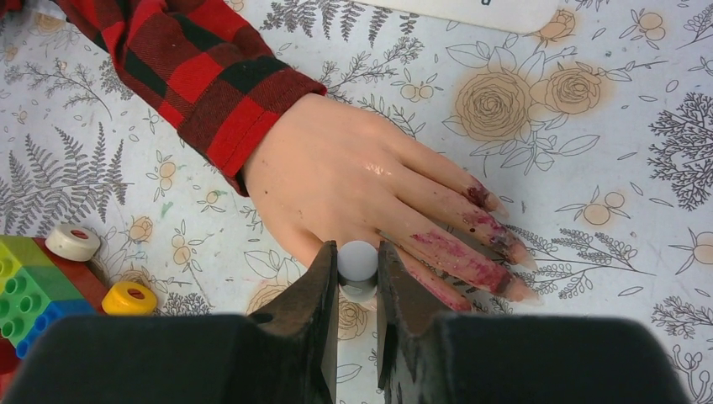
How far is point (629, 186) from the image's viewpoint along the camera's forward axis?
178mm

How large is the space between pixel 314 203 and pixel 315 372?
118 millimetres

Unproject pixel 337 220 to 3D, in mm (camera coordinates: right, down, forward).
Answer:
(-11, 7, 175)

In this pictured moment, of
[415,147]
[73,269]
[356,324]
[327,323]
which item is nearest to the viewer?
[327,323]

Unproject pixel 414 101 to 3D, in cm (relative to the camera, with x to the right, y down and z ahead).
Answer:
(3.2, -6.1, 21.4)

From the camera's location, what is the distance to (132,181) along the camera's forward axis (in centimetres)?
25.5

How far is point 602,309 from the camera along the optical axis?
0.564 ft

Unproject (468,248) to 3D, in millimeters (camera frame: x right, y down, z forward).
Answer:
(51, 20, 170)

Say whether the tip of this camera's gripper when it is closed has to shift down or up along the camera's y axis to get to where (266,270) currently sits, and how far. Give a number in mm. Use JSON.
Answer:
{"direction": "down", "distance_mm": 20}

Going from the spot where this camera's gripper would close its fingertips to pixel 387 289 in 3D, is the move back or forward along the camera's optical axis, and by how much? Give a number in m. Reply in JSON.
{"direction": "back", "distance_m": 0.052}

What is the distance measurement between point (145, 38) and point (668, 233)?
0.29m

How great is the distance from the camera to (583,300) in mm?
174

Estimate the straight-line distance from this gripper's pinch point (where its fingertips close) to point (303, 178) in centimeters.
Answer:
5.0

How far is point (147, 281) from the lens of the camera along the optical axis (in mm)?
238

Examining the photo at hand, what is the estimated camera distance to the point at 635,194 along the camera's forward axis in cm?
17.7

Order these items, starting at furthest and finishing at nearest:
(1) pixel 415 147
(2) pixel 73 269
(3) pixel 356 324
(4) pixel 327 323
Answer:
(2) pixel 73 269 → (3) pixel 356 324 → (1) pixel 415 147 → (4) pixel 327 323

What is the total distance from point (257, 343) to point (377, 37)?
22.3 cm

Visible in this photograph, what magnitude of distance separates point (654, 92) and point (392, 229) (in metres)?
0.15

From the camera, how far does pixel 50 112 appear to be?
0.944 feet

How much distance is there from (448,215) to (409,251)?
0.081 feet

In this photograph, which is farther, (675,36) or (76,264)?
(76,264)

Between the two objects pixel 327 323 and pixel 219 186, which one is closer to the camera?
pixel 327 323

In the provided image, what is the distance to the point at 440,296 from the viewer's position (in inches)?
6.80

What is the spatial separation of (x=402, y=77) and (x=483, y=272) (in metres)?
0.12

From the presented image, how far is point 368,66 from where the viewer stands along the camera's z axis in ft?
0.74

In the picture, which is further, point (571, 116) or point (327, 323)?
point (571, 116)

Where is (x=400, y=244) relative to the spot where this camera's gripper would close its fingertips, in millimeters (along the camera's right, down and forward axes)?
(20, 0, 23)
